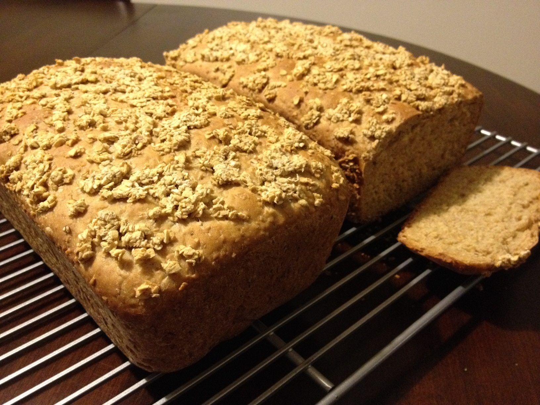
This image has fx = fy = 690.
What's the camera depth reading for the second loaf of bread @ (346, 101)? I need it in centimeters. approximately 38.8 cm
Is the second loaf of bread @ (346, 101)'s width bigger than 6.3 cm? yep
